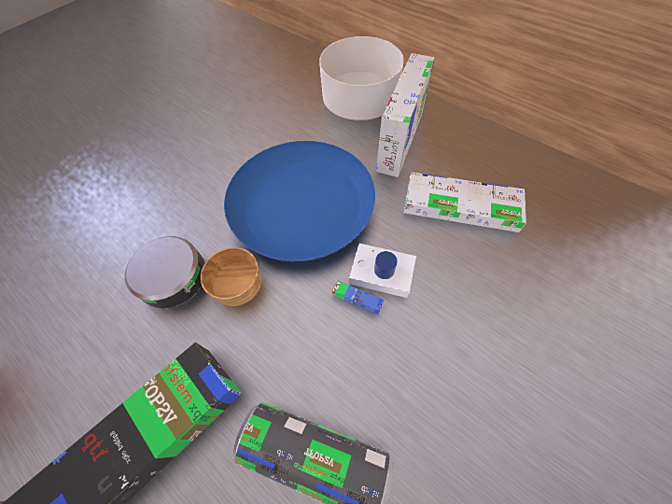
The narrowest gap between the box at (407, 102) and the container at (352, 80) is 16 millimeters.
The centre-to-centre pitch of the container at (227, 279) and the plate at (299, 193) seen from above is 141 millimeters.
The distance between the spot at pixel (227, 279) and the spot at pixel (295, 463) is 222 millimeters.
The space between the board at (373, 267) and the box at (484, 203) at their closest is 72 millimeters.
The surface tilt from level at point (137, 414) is 0°.
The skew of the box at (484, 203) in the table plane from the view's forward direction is 74°.
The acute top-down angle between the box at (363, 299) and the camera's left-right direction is 25°.
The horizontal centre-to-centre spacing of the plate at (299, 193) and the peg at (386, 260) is 156 millimeters.
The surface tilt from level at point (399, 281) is 0°.
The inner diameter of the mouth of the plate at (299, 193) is 202 millimeters.
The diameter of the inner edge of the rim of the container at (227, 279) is 64 millimeters.
